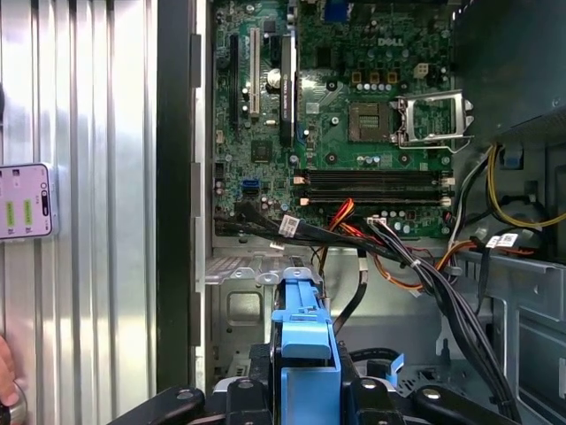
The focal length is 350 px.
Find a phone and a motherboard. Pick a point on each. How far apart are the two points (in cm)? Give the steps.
Phone: at (26, 200), depth ~ 36.0 cm
Motherboard: at (354, 115), depth ~ 35.8 cm
Gap in the image plane ~ 35.0 cm
Depth gap = 36.0 - 35.8 = 0.2 cm
Distance = sqrt(gap in the image plane**2 + depth gap**2) = sqrt(35.0**2 + 0.2**2) = 35.0 cm
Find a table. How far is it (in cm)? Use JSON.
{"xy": [96, 265], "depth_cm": 37.1}
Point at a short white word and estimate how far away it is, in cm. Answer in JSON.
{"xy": [389, 42], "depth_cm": 35.9}
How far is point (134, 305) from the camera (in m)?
0.37
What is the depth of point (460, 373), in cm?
34.8
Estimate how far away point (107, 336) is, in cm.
37.2
